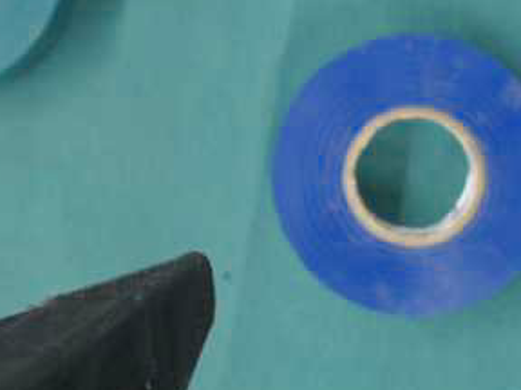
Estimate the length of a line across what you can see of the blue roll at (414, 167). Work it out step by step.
True size ≈ 7.1 cm
Endpoints: (414, 37), (414, 315)
Size in the image = 315 − 37 = 278 px
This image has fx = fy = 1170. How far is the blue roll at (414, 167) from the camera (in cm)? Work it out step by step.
Distance from the camera = focal length × true size / size in the image = 1170 × 7.1 / 278 = 29.9 cm
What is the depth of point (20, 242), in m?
0.31
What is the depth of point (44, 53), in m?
0.30
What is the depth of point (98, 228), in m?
0.31
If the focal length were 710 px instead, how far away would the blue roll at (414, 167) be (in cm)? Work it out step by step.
Distance from the camera = focal length × true size / size in the image = 710 × 7.1 / 278 = 18.1 cm
